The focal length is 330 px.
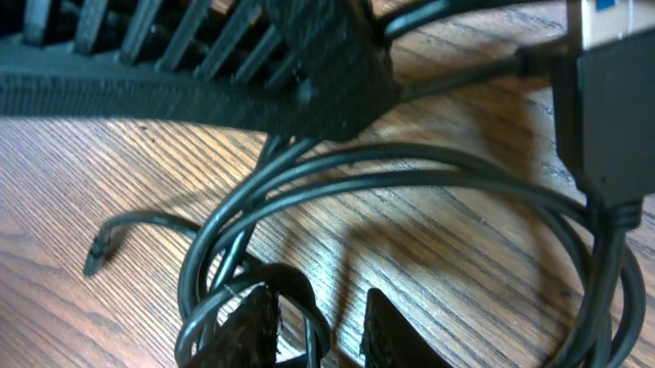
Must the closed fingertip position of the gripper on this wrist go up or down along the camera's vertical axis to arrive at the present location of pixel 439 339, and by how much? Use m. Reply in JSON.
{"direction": "down", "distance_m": 0.019}

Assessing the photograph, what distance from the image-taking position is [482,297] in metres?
0.105

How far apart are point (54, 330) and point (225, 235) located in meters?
0.170

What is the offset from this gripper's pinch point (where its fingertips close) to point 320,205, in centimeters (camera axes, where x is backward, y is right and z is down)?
(-2.7, -0.1, -2.6)

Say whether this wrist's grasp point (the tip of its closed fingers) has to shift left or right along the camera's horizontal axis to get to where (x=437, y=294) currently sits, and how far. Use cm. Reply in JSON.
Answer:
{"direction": "right", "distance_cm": 3.8}

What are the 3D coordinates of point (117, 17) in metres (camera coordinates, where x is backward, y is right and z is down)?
(-0.045, -0.028, -0.023)

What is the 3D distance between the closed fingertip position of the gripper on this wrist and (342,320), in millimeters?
35

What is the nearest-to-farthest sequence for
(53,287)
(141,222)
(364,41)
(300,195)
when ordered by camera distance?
(364,41) → (300,195) → (141,222) → (53,287)

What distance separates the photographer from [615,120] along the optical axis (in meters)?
0.057

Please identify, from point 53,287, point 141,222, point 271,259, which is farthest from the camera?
point 53,287

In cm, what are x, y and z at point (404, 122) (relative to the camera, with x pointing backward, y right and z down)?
(-10.7, 2.6, -1.9)

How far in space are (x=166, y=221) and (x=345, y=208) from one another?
84 millimetres

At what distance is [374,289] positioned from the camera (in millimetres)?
93

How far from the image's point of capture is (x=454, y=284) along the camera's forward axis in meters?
0.108

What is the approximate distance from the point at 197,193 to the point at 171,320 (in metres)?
0.066

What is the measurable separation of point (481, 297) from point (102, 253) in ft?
0.576

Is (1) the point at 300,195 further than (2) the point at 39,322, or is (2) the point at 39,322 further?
(2) the point at 39,322

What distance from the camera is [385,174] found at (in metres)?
0.093

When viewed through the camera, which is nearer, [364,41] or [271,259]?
[364,41]

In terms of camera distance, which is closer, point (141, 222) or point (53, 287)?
point (141, 222)

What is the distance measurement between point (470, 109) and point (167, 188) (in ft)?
0.414

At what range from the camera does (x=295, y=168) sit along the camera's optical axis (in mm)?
99

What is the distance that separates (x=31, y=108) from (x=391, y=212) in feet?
0.309

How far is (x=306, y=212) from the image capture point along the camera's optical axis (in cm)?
12.4

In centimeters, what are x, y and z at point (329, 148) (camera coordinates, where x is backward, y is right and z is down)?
(-11.6, 0.1, -1.2)

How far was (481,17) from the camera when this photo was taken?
0.095 metres

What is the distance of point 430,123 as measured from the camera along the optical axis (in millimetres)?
104
